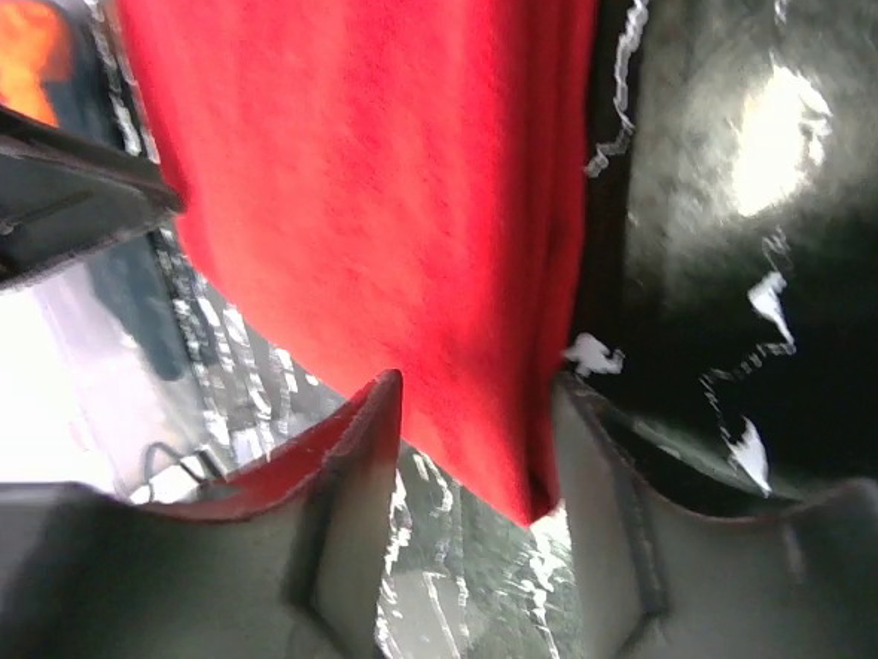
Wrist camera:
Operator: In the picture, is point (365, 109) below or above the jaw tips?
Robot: In the picture, point (365, 109) is above the jaw tips.
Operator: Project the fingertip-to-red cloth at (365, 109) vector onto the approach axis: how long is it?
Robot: It's 2.1 inches.
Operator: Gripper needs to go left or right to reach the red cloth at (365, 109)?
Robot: Looks like left.
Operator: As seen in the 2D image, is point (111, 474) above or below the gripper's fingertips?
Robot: Point (111, 474) appears below the gripper's fingertips in the 2D image.
